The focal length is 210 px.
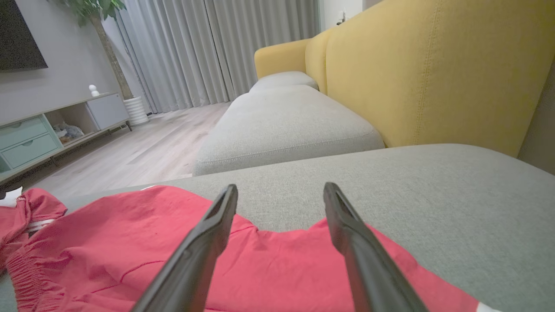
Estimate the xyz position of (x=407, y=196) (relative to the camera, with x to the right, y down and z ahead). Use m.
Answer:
(0.158, 0.028, 0.257)

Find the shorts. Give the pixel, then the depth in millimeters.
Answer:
(129,234), 235 millimeters

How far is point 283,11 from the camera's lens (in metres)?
3.001

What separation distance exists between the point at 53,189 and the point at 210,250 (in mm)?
2118

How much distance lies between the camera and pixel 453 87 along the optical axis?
0.438m

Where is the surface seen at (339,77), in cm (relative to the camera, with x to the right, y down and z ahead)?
(31.6, -49.5, 108.7)

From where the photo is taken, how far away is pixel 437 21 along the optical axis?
40.3 centimetres

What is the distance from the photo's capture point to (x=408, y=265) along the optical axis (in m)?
0.169

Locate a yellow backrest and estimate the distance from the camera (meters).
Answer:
(433, 69), 0.434 meters

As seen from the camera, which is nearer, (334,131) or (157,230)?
(157,230)

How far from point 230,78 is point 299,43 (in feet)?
4.622

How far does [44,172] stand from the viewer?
184.6 centimetres

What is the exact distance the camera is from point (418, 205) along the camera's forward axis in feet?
0.794

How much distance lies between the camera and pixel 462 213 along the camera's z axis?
0.221 meters

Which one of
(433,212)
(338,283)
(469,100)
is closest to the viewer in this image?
(338,283)

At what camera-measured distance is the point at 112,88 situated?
287.5cm

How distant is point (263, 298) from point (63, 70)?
11.062 ft

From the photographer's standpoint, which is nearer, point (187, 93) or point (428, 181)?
point (428, 181)

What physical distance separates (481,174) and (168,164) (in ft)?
5.324
